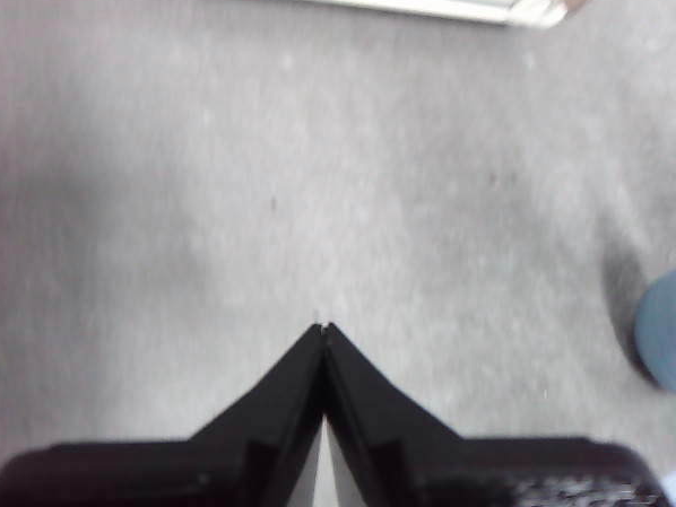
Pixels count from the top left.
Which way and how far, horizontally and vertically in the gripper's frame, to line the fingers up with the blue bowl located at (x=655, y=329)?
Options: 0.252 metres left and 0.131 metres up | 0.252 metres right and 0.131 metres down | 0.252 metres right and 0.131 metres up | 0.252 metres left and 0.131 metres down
0.252 metres right and 0.131 metres down
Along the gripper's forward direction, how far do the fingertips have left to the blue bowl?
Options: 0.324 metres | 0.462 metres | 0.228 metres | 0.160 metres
0.228 metres
